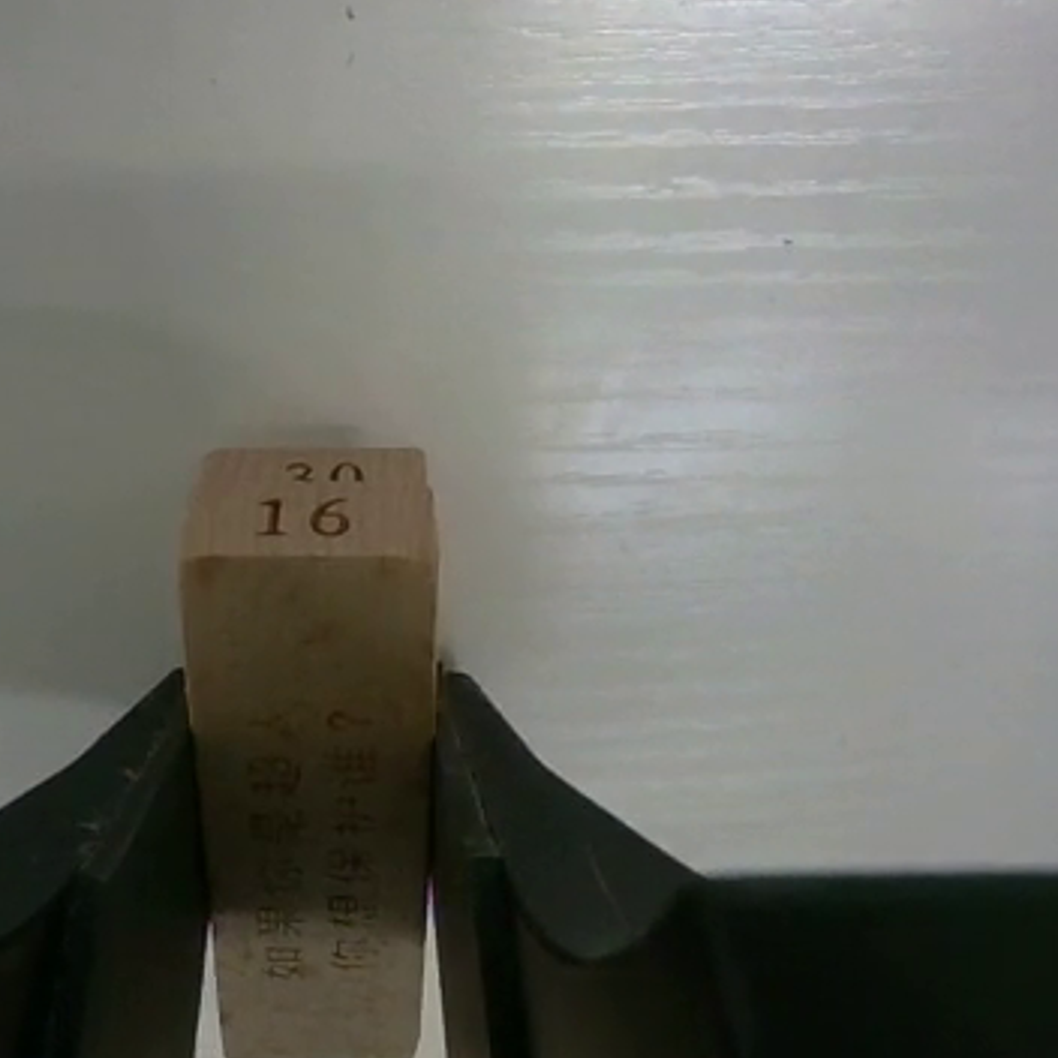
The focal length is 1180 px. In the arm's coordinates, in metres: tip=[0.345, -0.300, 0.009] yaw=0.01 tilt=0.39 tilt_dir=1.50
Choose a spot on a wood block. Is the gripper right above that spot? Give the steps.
Wood block: pixel (311, 560)
Going straight down, the gripper lands at: (318, 692)
Offset right in the picture ≈ 0.000 m
Offset up in the picture ≈ 0.035 m
Picture right, in the arm's axes = (cos(yaw), sin(yaw)) = (cos(0.01), sin(0.01)) = (1.000, 0.010)
Picture up, in the arm's axes = (-sin(yaw), cos(yaw)) = (-0.010, 1.000)
Move = offset right × picture right + offset up × picture up = 0.000 × (1.000, 0.010) + 0.035 × (-0.010, 1.000) = (0.000, 0.035) m
New position = tip + move = (0.345, -0.300) + (0.000, 0.035) = (0.345, -0.265) m
Distance to move = √(0.000² + 0.035²) = 0.035 m
Lined up (within 0.02 m)? 0.035 ≥ 0.02, so no
